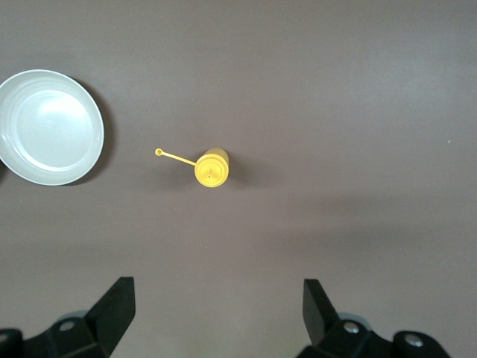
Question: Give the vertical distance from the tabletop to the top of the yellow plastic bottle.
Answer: 151 mm

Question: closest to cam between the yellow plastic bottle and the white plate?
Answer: the yellow plastic bottle

